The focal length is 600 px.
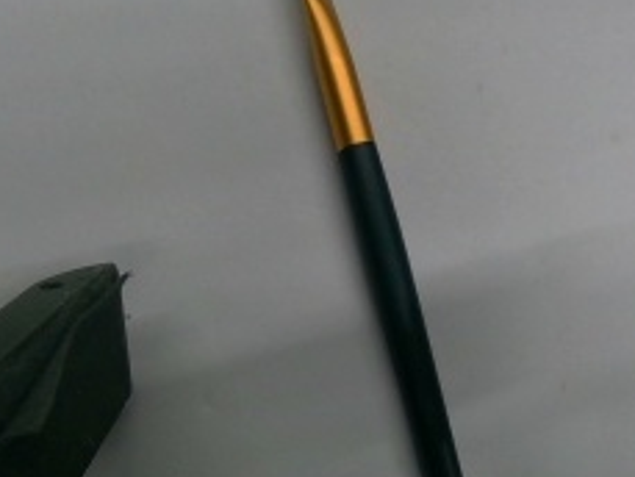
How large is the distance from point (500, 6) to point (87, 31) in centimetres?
8.4

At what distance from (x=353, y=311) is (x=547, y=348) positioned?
40 mm

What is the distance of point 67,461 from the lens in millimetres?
70

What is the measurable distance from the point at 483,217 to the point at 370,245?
0.083 feet

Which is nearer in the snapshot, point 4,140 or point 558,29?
point 4,140

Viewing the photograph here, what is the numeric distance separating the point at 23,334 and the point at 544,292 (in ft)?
0.309

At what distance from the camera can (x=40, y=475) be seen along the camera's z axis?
6.4 cm

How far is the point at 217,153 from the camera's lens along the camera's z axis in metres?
0.111

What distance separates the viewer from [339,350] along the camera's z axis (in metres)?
0.109

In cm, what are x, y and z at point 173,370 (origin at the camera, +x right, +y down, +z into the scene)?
(-2.5, 2.3, 10.3)

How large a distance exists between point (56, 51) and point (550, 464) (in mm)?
120

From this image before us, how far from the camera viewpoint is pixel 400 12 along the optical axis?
12.4cm

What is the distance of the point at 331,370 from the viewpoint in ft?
0.355

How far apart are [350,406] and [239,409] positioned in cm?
2.0

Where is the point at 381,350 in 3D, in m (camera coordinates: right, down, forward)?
(0.012, 0.021, 0.111)

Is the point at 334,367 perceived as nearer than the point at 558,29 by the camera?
Yes

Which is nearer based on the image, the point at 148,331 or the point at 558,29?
the point at 148,331

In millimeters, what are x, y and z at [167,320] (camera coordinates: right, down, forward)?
(-26, 14, 104)

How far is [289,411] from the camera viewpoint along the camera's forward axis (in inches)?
4.16

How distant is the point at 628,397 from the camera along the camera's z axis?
11.9 cm

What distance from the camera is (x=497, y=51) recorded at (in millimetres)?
127
